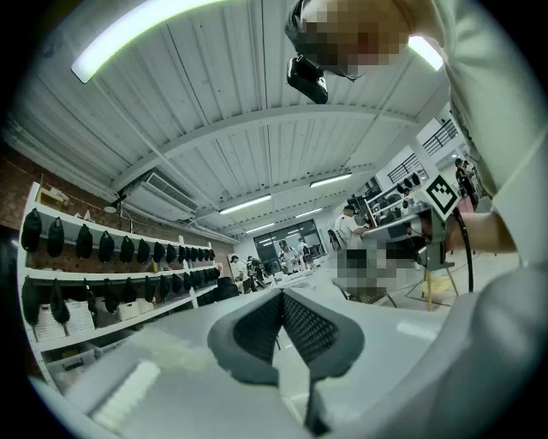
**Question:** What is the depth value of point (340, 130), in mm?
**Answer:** roughly 1913 mm

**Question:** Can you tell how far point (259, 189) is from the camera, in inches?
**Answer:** roughly 123.5 in

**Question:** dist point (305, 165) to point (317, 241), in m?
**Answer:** roughly 3.254 m

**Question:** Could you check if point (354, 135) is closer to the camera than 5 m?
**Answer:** yep

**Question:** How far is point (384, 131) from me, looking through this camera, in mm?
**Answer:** roughly 2021 mm

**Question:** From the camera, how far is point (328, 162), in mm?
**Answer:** roughly 2859 mm

